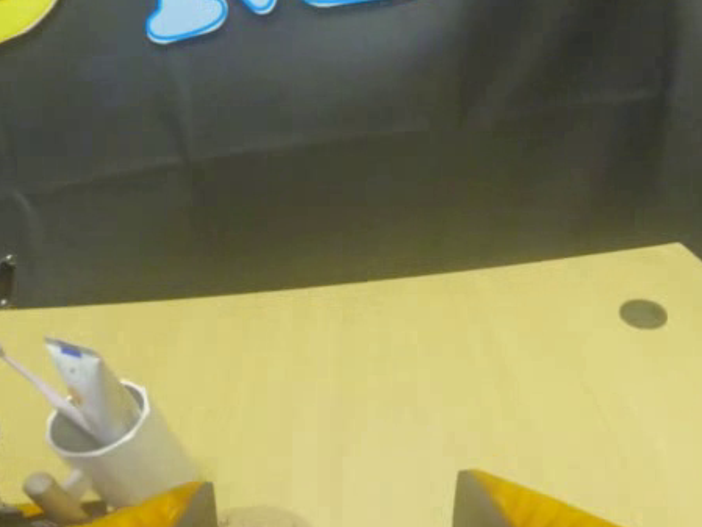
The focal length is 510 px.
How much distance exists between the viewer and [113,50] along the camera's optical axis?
53.5 cm

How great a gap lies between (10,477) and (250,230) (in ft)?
1.457

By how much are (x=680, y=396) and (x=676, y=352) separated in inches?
2.55

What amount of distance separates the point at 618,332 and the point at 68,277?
0.751 metres

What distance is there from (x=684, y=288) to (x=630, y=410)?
230mm

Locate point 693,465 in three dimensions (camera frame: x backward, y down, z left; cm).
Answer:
(-28.7, 17.4, -26.5)

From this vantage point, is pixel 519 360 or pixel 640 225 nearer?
pixel 519 360

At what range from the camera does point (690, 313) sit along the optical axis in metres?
0.450

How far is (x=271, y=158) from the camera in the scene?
1.928 ft

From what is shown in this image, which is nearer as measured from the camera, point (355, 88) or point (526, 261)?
point (355, 88)

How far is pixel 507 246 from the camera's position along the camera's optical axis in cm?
61.0

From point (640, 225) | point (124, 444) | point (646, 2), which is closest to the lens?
point (124, 444)

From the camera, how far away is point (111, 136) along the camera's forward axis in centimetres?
59.0

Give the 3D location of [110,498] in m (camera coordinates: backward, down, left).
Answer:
(-0.276, 0.182, 0.160)

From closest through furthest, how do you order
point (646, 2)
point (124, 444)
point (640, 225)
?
point (124, 444) < point (646, 2) < point (640, 225)

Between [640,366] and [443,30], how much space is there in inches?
17.03

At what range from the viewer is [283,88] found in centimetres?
54.3

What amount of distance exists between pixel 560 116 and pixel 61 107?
640mm

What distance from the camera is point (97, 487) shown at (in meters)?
0.272

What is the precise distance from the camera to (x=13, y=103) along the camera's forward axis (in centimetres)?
56.3

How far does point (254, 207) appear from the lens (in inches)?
24.51

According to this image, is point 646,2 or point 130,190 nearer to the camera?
point 646,2

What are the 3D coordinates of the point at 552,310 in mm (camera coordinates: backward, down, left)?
(-503, 57, -216)
